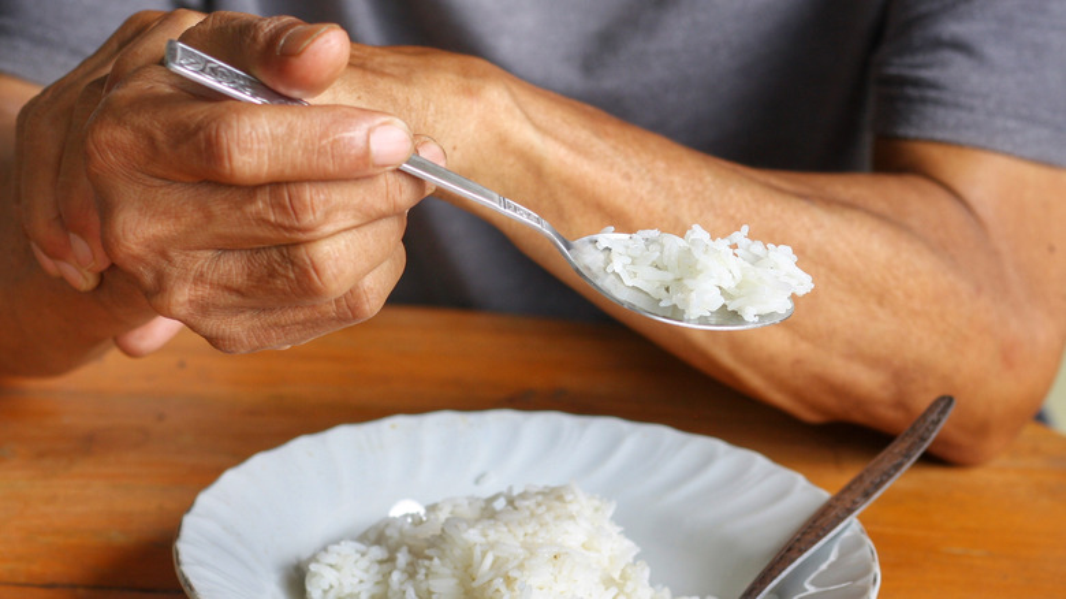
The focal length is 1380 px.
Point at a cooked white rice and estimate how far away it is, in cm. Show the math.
Position in the image: (696, 271)
Opposite edges: (578, 260), (813, 285)
Size in pixels = √((813 − 578)² + (285 − 260)²) = 236 px
Actual size ≈ 7.1 cm
Distance from the camera = focal length × actual size ÷ size in pixels = 1380 × 7.1 ÷ 236 = 41.5 cm
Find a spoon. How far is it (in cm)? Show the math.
Position in the image: (476, 193)
Opposite edges: (170, 45), (782, 319)
Size in pixels = √((782 − 170)² + (319 − 45)²) = 671 px
Actual size ≈ 18.1 cm
Distance from the camera = focal length × actual size ÷ size in pixels = 1380 × 18.1 ÷ 671 = 37.2 cm
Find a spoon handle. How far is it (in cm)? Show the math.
Position in the image: (413, 166)
Opposite edges: (167, 51), (566, 242)
Size in pixels = √((566 − 167)² + (242 − 51)²) = 442 px
Actual size ≈ 11.6 cm
Distance from the camera = focal length × actual size ÷ size in pixels = 1380 × 11.6 ÷ 442 = 36.2 cm
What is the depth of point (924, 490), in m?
0.520
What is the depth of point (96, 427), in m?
0.540
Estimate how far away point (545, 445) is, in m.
0.495
